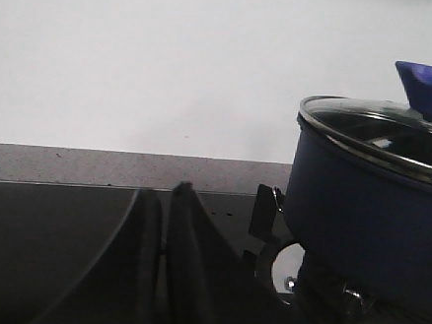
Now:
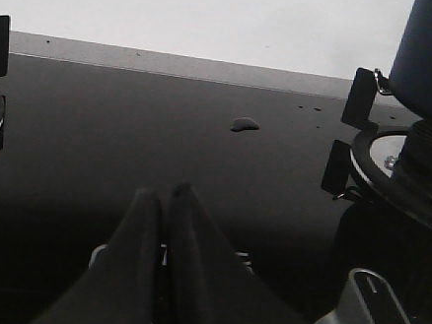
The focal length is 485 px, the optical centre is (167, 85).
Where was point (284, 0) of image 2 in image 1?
[198, 93]
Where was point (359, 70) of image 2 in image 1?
[260, 188]
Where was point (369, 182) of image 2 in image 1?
hidden
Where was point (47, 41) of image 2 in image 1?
out of view
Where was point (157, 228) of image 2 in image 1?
on the gripper
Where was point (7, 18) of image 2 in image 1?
out of view
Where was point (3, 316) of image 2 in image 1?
out of view
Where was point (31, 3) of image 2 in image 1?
out of view
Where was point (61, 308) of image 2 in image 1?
on the gripper
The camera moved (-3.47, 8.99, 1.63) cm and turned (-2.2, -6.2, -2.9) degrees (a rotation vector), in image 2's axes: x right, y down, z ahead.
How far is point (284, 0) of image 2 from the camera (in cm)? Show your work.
Same point in image 1: (198, 93)
Lens distortion: small
Without the rotation = (198, 93) rotated by (2.2, 6.2, 2.9) degrees = (251, 77)
Shift in y = 77 - 0 = 77 px
Pixels from centre = 77 - 85 = -8 px
Depth = (focal length × move down - pixels from centre × move ahead) / shift = (485 × 8.99 - (-8) × 1.63) / 77 = (4360.15 - (-13.04)) / 77 = 4373.19 / 77 = 56.8 cm
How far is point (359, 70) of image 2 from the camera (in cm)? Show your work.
Same point in image 1: (260, 188)
Lens distortion: small
Without the rotation = (260, 188) rotated by (2.2, 6.2, 2.9) degrees = (310, 177)
Shift in y = 177 - 70 = 107 px
Pixels from centre = 177 - 85 = 92 px
Depth = (focal length × move down - pixels from centre × move ahead) / shift = (485 × 8.99 - 92 × 1.63) / 107 = (4360.15 - 149.96) / 107 = 4210.19 / 107 = 39.3 cm
